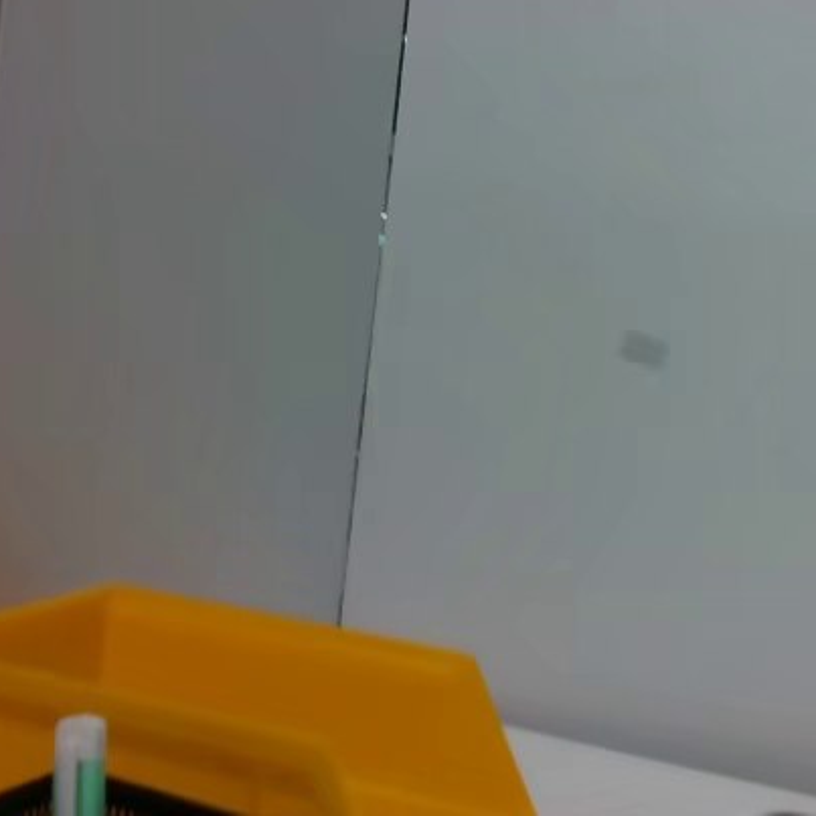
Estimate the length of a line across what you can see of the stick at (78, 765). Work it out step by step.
Physical size ~ 1.4 cm
Edges: (55, 765), (106, 765)
Size in pixels = 106 - 55 = 51 px
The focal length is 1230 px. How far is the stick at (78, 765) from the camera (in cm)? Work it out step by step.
Distance from the camera = focal length * physical size / size in pixels = 1230 * 1.4 / 51 = 33.8 cm
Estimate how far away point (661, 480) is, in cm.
83.1
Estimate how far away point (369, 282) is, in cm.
88.0
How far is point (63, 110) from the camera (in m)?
0.562
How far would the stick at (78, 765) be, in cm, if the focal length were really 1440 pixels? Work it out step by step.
Distance from the camera = focal length * physical size / size in pixels = 1440 * 1.4 / 51 = 39.5 cm
